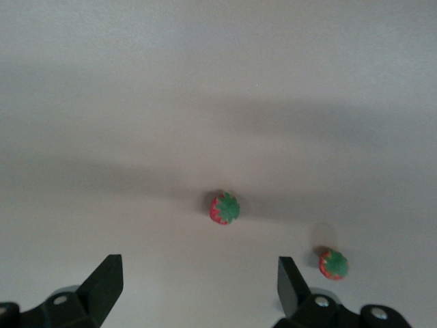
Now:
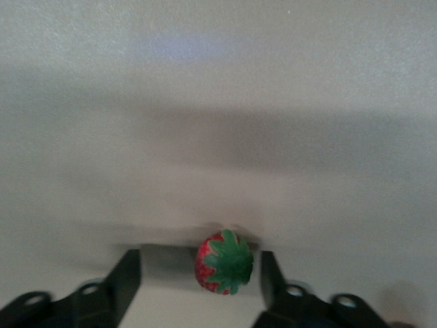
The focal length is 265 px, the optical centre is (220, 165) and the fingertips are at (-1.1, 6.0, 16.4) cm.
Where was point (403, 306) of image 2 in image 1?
[324, 235]
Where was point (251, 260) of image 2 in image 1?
[239, 208]
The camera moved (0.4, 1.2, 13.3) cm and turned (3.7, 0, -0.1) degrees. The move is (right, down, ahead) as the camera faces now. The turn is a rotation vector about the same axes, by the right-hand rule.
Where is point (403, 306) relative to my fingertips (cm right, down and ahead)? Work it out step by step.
Same point in image 1: (324, 235)
Lens distortion: small
Without the rotation = (324, 235) rotated by (-3.7, 0, 0.1) degrees = (326, 254)
Shift in x = 326 - 403 = -77 px
Pixels from centre = 326 - 220 = 106 px
Depth = (focal length · move right - pixels from centre · move ahead) / shift = (265 · 0.4 - 106 · 13.3) / (-77) = (106 - 1409.8) / (-77) = -1303.8 / (-77) = 16.9 cm
Right of the camera ≈ 11.8 cm
Down from the camera ≈ 9.1 cm
From the fingertips = (right, down, depth) - fingertips = (11.8, 9.1, 16.9) - (-1.1, 6.0, 16.4) = (12.9, 3.1, 0.5) cm
Between the fingers? no
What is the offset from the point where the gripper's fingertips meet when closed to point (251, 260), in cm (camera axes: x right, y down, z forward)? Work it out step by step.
Same point in image 1: (239, 208)
Lens distortion: small
Without the rotation = (239, 208) rotated by (-3.7, 0, 0.1) degrees = (239, 226)
Shift in y = 226 - 260 = -34 px
Pixels from centre = 226 - 165 = 61 px
Depth = (focal length · move down - pixels from centre · move ahead) / shift = (265 · 1.2 - 61 · 13.3) / (-34) = (318 - 811.3) / (-34) = -493.3 / (-34) = 14.5 cm
Right of the camera = (x - centre x) · depth / focal length = (251 - 220) · 14.5 / 265 = 1.7 cm
Down from the camera = (y - centre y) · depth / focal length = (260 - 165) · 14.5 / 265 = 5.2 cm
From the fingertips = (right, down, depth) - fingertips = (1.7, 5.2, 14.5) - (-1.1, 6.0, 16.4) = (2.8, -0.8, -1.9) cm
Between the fingers? maybe
